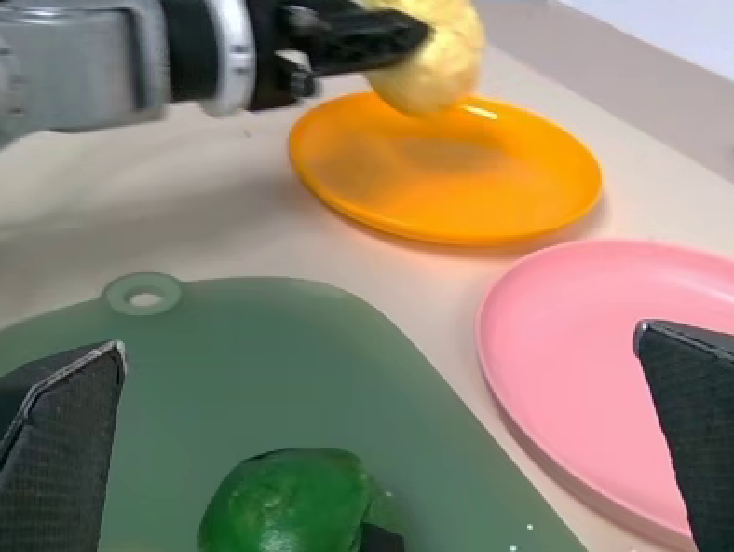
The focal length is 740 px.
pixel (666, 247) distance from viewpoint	39 centimetres.
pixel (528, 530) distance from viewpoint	26 centimetres.
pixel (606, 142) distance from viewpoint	56 centimetres.
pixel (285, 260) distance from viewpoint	39 centimetres.
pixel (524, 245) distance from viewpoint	42 centimetres.
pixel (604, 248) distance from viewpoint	39 centimetres.
